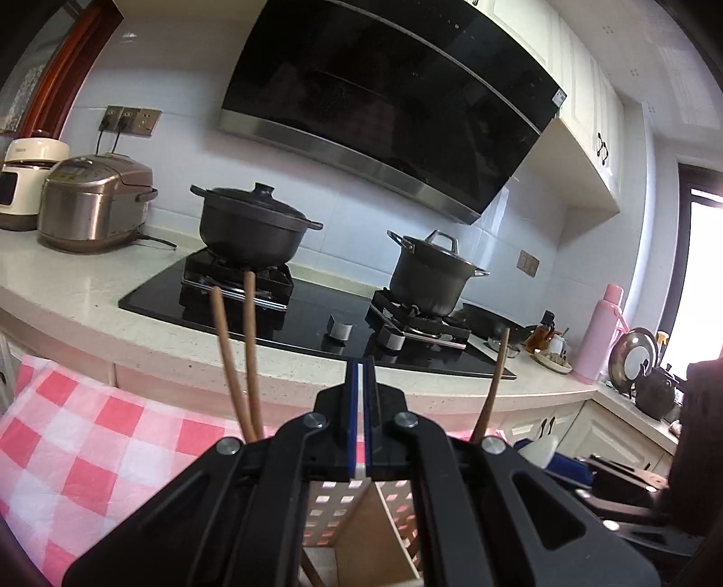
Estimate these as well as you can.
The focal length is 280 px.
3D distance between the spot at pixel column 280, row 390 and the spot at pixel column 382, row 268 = 715 mm.
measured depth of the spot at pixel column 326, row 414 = 89 mm.
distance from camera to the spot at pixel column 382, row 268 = 967 mm.
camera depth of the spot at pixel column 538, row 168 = 1026 mm.
